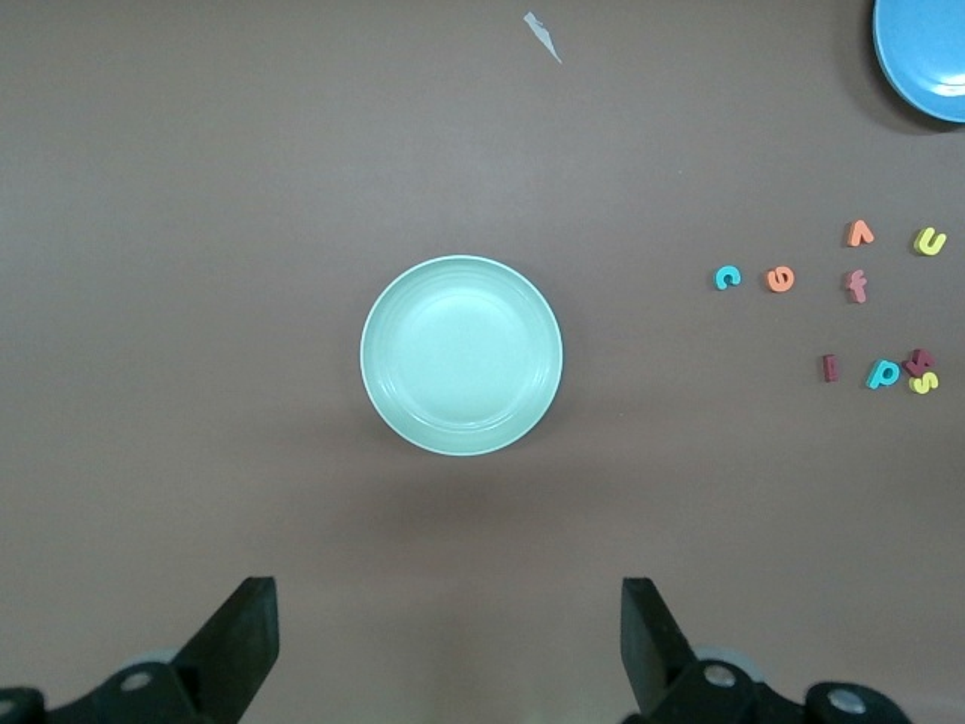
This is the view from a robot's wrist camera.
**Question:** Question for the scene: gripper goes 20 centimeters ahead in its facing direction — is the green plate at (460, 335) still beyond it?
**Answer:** Yes.

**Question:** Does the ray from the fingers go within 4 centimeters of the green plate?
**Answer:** No.

